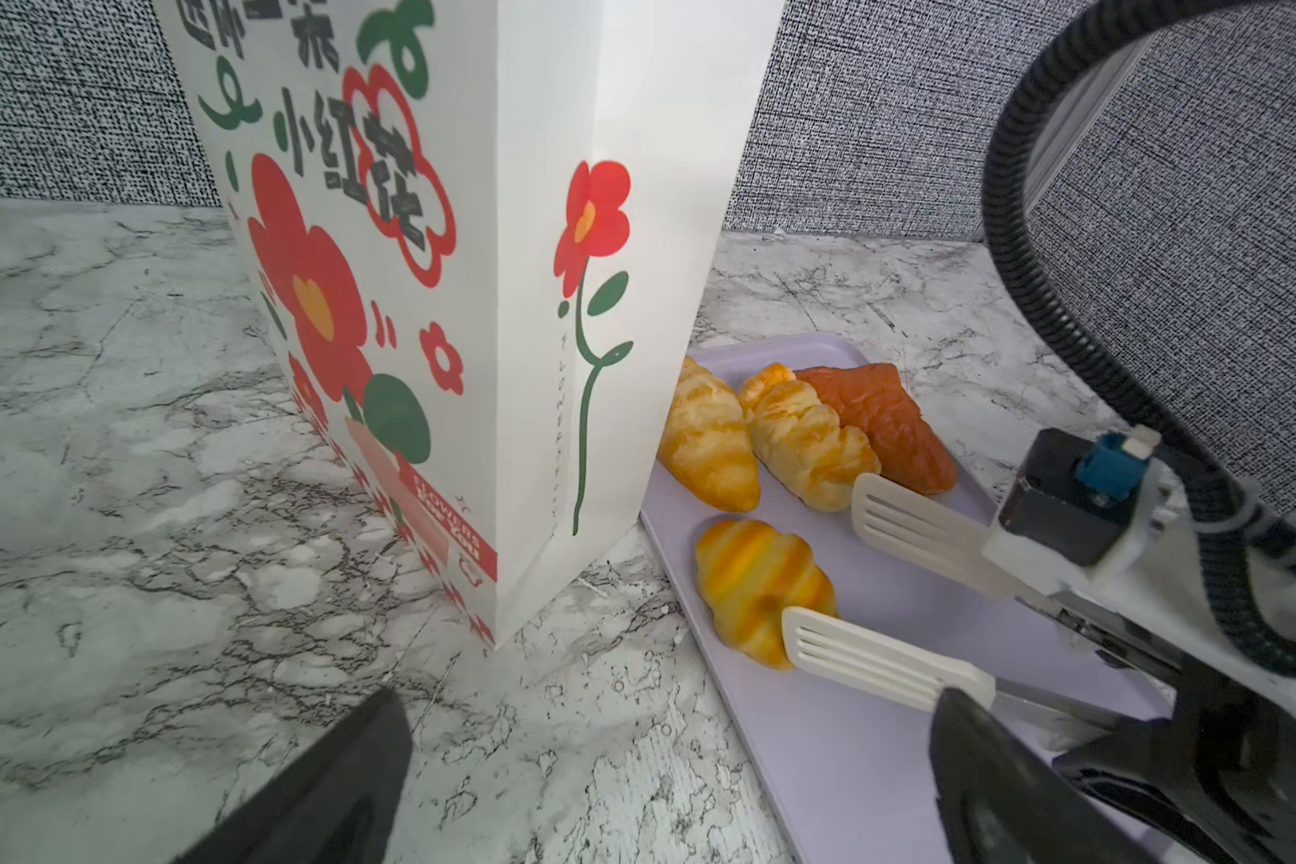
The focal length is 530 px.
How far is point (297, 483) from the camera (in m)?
0.305
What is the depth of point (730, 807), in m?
0.253
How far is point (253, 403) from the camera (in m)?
0.331
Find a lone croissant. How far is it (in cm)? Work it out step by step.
Pixel: (760, 599)
Edge pixels: (717, 635), (802, 539)
Span in the image = √((802 − 717)² + (635 − 539)²) = 128 px
Physical span ≈ 6.7 cm
Distance = focal length × physical span / span in the image = 530 × 6.7 / 128 = 27.7 cm
